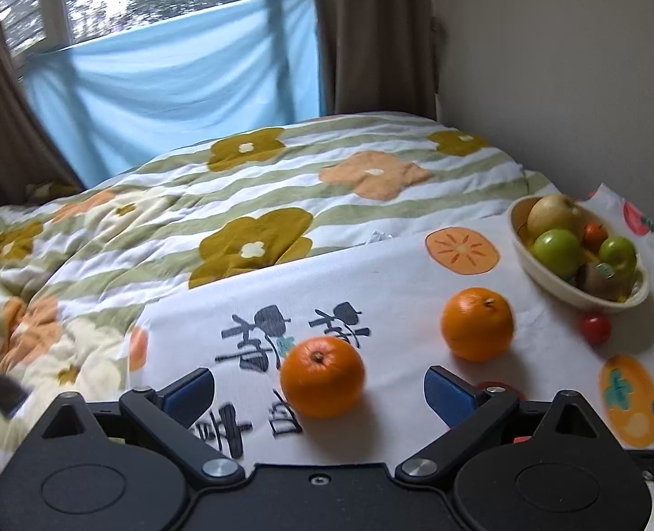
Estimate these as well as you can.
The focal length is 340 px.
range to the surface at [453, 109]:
132.3cm
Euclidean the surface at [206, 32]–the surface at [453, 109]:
112.2cm
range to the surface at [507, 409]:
8.0cm
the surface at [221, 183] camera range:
93.1cm
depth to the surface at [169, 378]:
24.9cm
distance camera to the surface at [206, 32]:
111.9cm
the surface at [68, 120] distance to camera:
105.9cm
